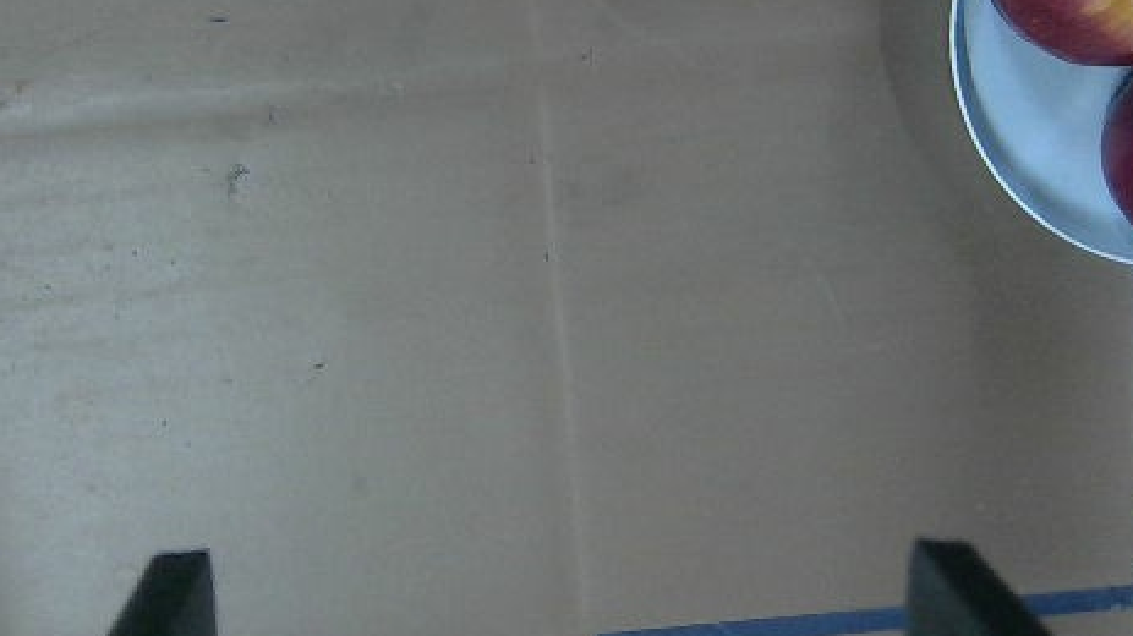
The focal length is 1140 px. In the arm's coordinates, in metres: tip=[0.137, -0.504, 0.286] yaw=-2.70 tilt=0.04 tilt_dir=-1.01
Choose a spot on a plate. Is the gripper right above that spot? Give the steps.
Plate: at (1033, 108)
Going straight down, the gripper lands at: (511, 269)
Offset right in the picture ≈ 0.200 m
Offset up in the picture ≈ 0.059 m
Picture right, in the arm's axes = (cos(yaw), sin(yaw)) = (cos(-2.70), sin(-2.70)) = (-0.904, -0.427)
Picture up, in the arm's axes = (-sin(yaw), cos(yaw)) = (0.427, -0.904)
Move = offset right × picture right + offset up × picture up = 0.200 × (-0.904, -0.427) + 0.059 × (0.427, -0.904) = (-0.156, -0.139) m
New position = tip + move = (0.137, -0.504) + (-0.156, -0.139) = (-0.019, -0.643) m
Length of the move = √((-0.156)² + (-0.139)²) = 0.209 m
Lined up (within 0.02 m)? 0.209 ≥ 0.02, so no
